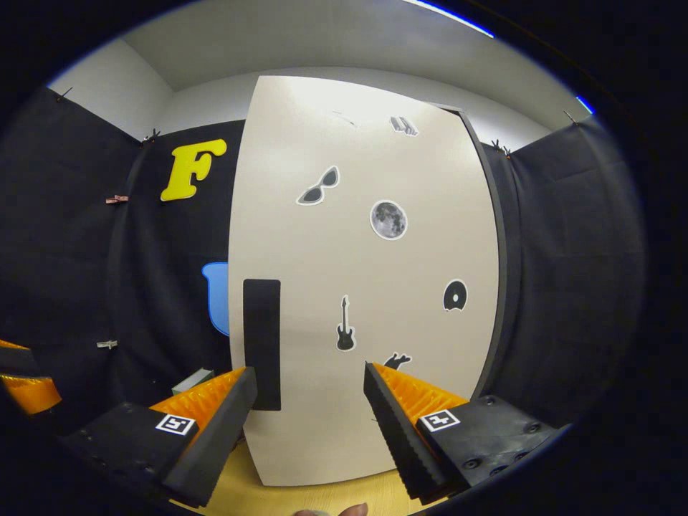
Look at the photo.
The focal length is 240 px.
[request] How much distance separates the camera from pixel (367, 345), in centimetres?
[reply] 22.5 cm.
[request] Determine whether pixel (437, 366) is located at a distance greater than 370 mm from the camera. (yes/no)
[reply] no
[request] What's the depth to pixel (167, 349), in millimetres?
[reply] 616 mm.
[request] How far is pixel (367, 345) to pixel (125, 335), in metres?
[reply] They're about 0.981 m apart.
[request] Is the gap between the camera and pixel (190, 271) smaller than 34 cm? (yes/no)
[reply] no
